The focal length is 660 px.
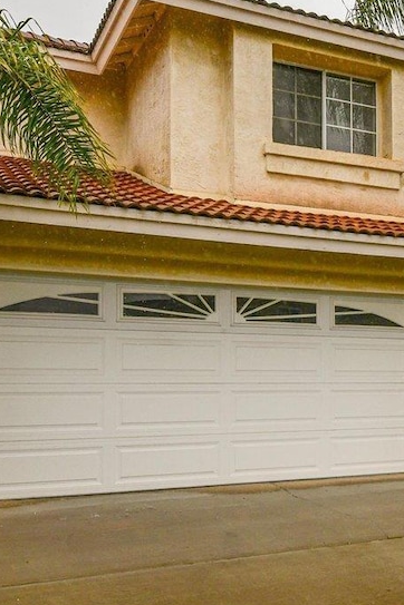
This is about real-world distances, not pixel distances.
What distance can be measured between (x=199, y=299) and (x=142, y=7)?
4054mm

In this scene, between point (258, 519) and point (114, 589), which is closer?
point (114, 589)

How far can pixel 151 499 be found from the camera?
772 cm

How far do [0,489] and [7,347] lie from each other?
1.56 meters

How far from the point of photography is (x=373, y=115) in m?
9.99

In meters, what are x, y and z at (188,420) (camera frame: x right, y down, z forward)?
(-0.17, 1.45, 8.24)

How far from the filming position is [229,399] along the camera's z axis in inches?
332

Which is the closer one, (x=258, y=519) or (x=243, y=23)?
(x=258, y=519)

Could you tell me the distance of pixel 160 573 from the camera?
5.38 metres

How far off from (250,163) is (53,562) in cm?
561

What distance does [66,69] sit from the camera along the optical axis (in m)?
10.6

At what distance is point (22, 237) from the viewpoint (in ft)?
23.7

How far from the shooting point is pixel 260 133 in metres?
9.03

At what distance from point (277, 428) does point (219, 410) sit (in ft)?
2.80

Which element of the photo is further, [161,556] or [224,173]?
[224,173]

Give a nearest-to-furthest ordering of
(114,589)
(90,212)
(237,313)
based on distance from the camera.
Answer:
1. (114,589)
2. (90,212)
3. (237,313)

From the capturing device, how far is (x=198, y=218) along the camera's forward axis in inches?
289

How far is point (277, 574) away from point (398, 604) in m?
1.01

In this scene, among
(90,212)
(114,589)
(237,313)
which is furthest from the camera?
(237,313)

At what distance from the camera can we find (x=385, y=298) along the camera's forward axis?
9228mm

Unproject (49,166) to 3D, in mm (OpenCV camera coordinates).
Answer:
(-1430, -1285, 6164)

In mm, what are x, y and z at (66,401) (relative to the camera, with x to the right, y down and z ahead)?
(-1549, 1126, 7688)

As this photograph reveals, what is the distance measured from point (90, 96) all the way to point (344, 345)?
230 inches
